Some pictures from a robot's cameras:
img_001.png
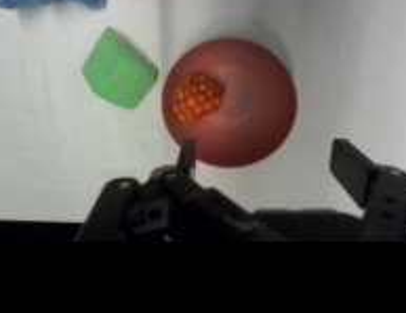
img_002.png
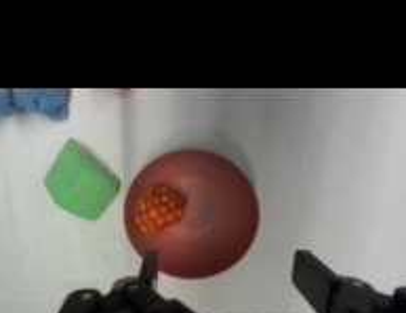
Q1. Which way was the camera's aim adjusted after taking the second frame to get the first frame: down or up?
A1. down

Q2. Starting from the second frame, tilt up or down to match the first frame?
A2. down

